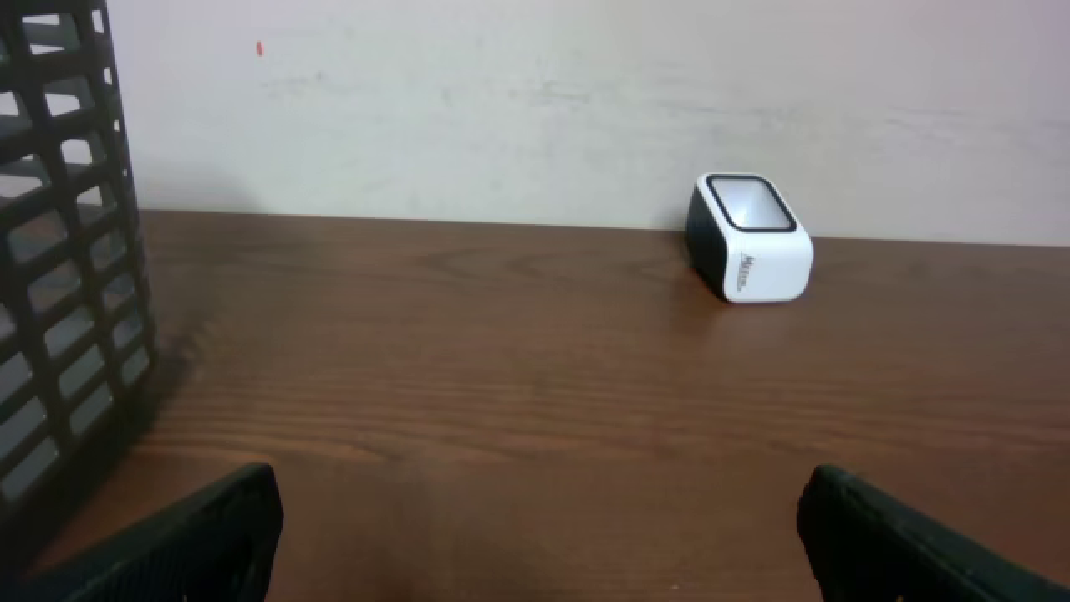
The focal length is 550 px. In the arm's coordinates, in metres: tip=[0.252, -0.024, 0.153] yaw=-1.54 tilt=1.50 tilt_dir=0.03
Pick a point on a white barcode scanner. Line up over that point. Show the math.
White barcode scanner: at (748, 239)
Where the gripper would land: below the image
Error right in the image ≈ 0.193 m
Error up in the image ≈ 0.372 m
Image right, in the arm's axes = (cos(yaw), sin(yaw)) = (cos(-1.54), sin(-1.54)) = (0.031, -1.000)
Image up, in the arm's axes = (-sin(yaw), cos(yaw)) = (1.000, 0.031)
Move = error right × image right + error up × image up = 0.193 × (0.031, -1.000) + 0.372 × (1.000, 0.031) = (0.378, -0.181) m
Goal = tip + move = (0.252, -0.024) + (0.378, -0.181) = (0.630, -0.205) m
Distance to move = √(0.378² + (-0.181)²) = 0.419 m
Lined up to begin with (within 0.02 m)? 0.419 ≥ 0.02, so no
